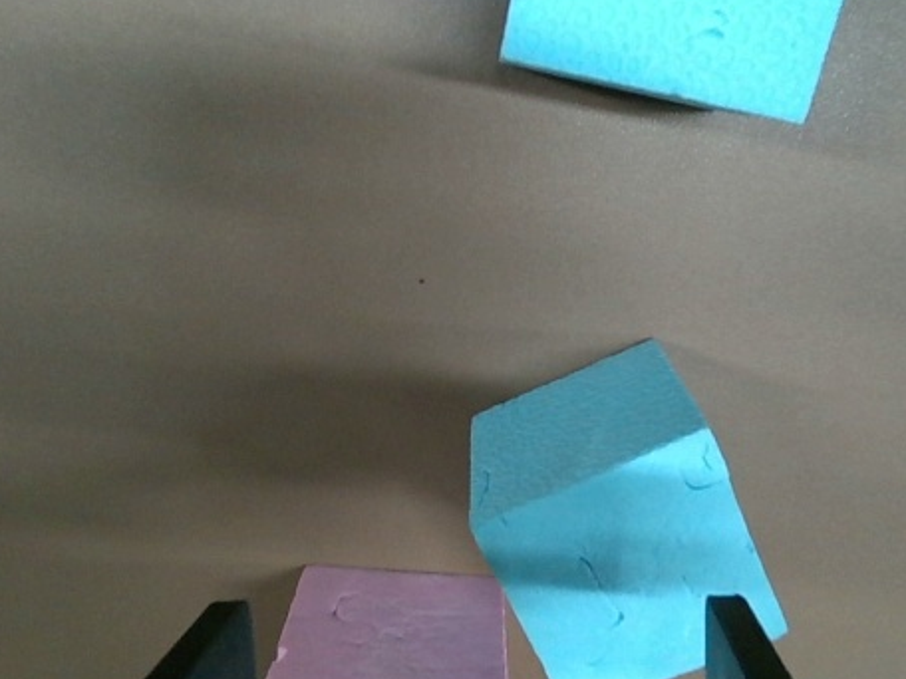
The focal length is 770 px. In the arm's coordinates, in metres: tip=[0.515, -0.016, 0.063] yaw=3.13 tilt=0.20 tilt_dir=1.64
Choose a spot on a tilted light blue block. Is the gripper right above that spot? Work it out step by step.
Tilted light blue block: pixel (616, 533)
Spot straight below the gripper: (482, 574)
Error right in the picture ~ 0.030 m
Error up in the picture ~ 0.009 m
Picture right, in the arm's axes = (cos(yaw), sin(yaw)) = (cos(3.13), sin(3.13)) = (-1.000, 0.012)
Picture up, in the arm's axes = (-sin(yaw), cos(yaw)) = (-0.012, -1.000)
Move = error right * picture right + error up * picture up = 0.030 * (-1.000, 0.012) + 0.009 * (-0.012, -1.000) = (-0.030, -0.009) m
New position = tip + move = (0.515, -0.016) + (-0.030, -0.009) = (0.485, -0.025) m
Length of the move = sqrt((-0.030)**2 + (-0.009)**2) = 0.031 m
Lined up (within 0.02 m)? 0.031 >= 0.02, so no
